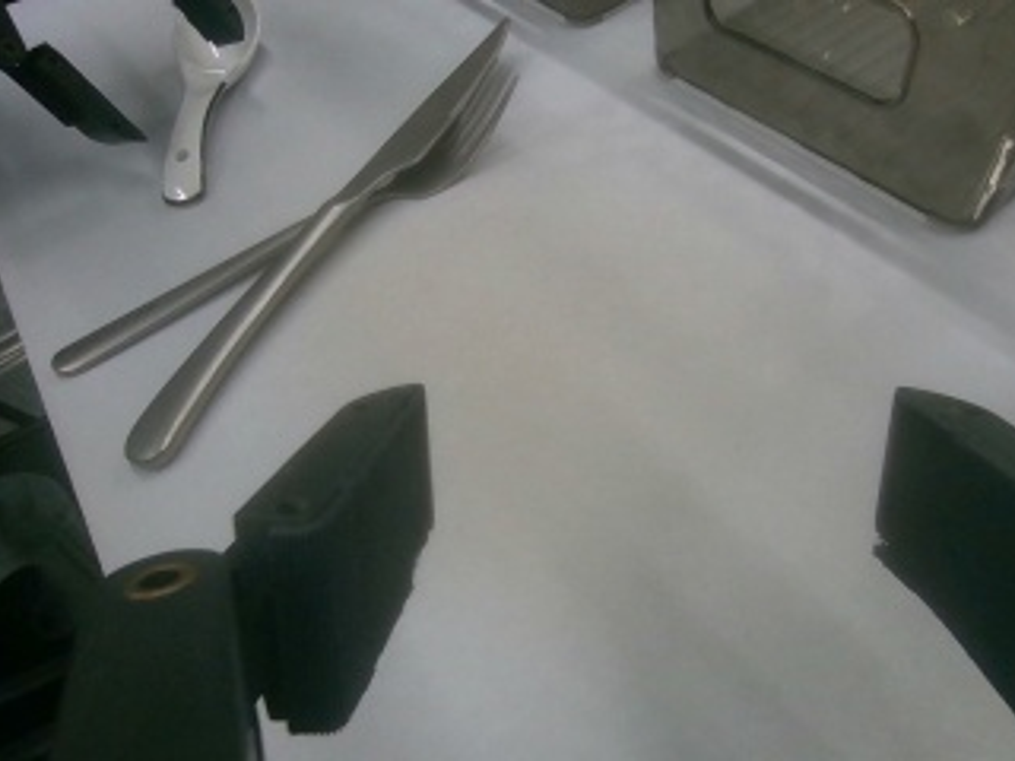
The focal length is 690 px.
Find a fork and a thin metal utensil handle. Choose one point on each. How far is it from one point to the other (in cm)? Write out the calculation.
Fork: pixel (417, 166), depth: about 26.1 cm
Thin metal utensil handle: pixel (188, 293), depth: about 24.3 cm
Gap in the image plane: about 9.2 cm
Depth gap = 26.1 - 24.3 = 1.8 cm
Total distance = sqrt(gap in the image plane^2 + depth gap^2) = sqrt(9.2^2 + 1.8^2) = 9.4 cm
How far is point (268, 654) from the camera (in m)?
0.066
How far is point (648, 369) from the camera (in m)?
0.206
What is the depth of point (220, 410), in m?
0.215
